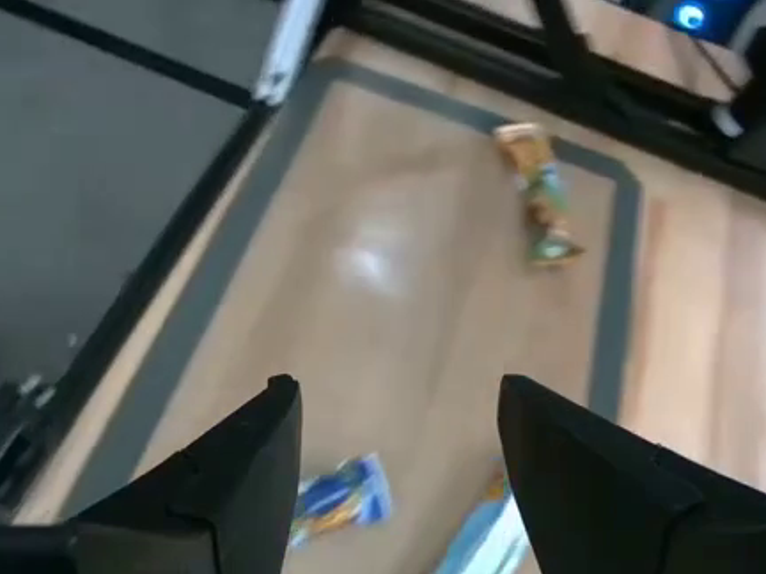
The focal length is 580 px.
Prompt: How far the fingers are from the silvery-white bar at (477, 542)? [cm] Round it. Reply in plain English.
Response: Measured at the fingertips, my distance to the silvery-white bar at (477, 542) is 23 centimetres.

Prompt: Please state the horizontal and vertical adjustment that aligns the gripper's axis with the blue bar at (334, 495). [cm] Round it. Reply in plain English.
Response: To center the blue bar at (334, 495) on the tool axis, the gripper moves 2 centimetres left and 14 centimetres down.

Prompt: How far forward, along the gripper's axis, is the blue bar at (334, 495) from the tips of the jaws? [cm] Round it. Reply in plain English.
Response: Measured along the approach axis, the fingertips are short of the blue bar at (334, 495) by 16 centimetres.

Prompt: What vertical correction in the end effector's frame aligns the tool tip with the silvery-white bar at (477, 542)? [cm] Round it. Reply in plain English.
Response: In the gripper's own frame, the vertical correction needed to align with the silvery-white bar at (477, 542) is 17 centimetres down.

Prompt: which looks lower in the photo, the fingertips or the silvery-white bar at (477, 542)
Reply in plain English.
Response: In the photo, the silvery-white bar at (477, 542) appears lower than the fingertips.

